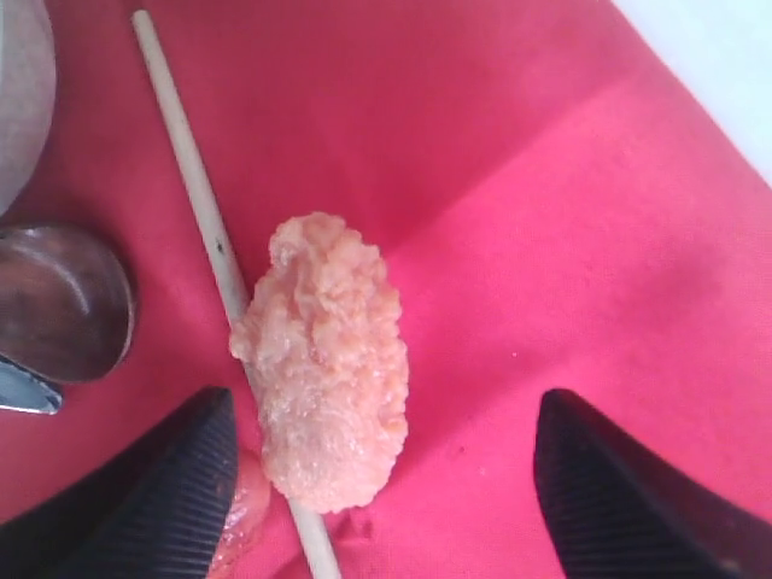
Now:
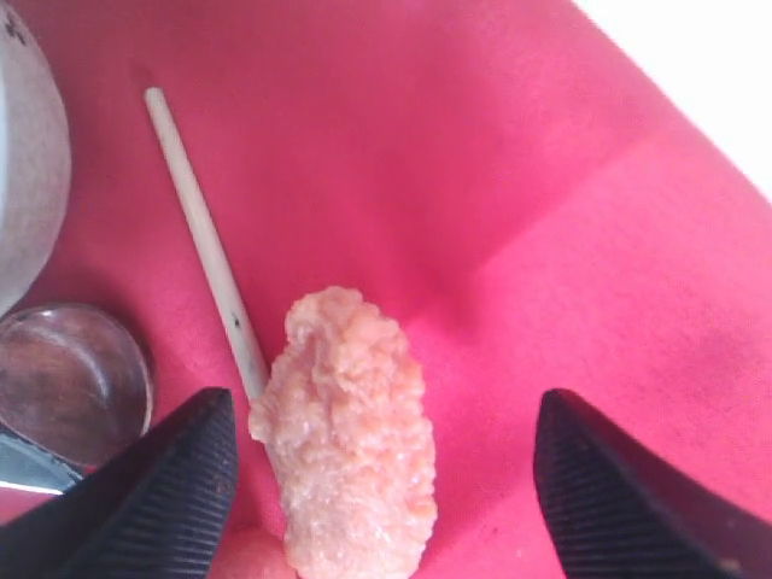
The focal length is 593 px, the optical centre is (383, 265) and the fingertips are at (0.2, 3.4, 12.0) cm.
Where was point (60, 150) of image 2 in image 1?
[47, 64]
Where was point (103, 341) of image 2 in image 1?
[85, 263]
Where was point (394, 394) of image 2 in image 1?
[372, 316]
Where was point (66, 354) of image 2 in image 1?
[48, 274]
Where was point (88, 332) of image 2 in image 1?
[71, 253]
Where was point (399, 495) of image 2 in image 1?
[373, 410]
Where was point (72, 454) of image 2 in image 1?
[52, 371]
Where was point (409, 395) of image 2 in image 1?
[386, 317]
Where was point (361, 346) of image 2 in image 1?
[343, 268]
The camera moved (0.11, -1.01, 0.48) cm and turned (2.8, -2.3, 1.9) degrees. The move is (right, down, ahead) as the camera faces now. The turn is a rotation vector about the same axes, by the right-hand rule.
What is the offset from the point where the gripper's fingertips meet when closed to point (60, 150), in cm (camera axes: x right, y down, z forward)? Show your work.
In image 1: (47, 64)
Lens distortion: small
Corrected for the turn = (47, 64) rotated by (-2.8, 2.3, -1.9) degrees = (77, 110)
Disparity in y = 110 - 150 = -40 px
Pixels from centre = 110 - 265 = -155 px
Depth = (focal length * move down - pixels from centre * move ahead) / disparity = (593 * (-1.01) - (-155) * 0.48) / (-40) = (-598.93 - (-74.4)) / (-40) = -524.53 / (-40) = 13.1 cm
Right of the camera = (x - centre x) * depth / focal length = (60 - 383) * 13.1 / 593 = -7.1 cm
Down from the camera = (y - centre y) * depth / focal length = (150 - 265) * 13.1 / 593 = -2.5 cm
From the fingertips = (right, down, depth) - fingertips = (-7.1, -2.5, 13.1) - (0.2, 3.4, 12.0) = (-7.3, -5.9, 1.1) cm
Between the fingers? no
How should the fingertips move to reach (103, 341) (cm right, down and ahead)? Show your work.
In image 1: (85, 263)
Lens distortion: small
Corrected for the turn = (85, 263) rotated by (-2.8, 2.3, -1.9) degrees = (114, 301)
Disparity in y = 301 - 341 = -40 px
Pixels from centre = 301 - 265 = 36 px
Depth = (focal length * move down - pixels from centre * move ahead) / disparity = (593 * (-1.01) - 36 * 0.48) / (-40) = (-598.93 - 17.28) / (-40) = -616.21 / (-40) = 15.4 cm
Right of the camera = (x - centre x) * depth / focal length = (103 - 383) * 15.4 / 593 = -7.3 cm
Down from the camera = (y - centre y) * depth / focal length = (341 - 265) * 15.4 / 593 = 2.0 cm
From the fingertips = (right, down, depth) - fingertips = (-7.3, 2.0, 15.4) - (0.2, 3.4, 12.0) = (-7.5, -1.4, 3.4) cm
Between the fingers? no
